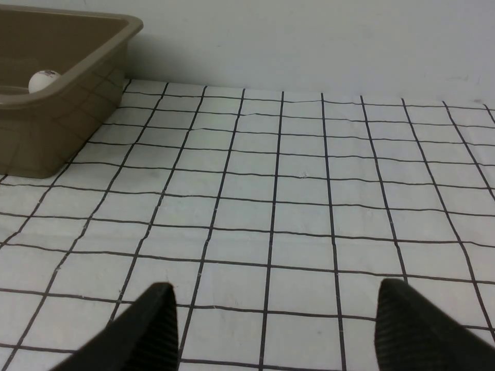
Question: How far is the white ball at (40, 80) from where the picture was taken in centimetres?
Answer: 40.2

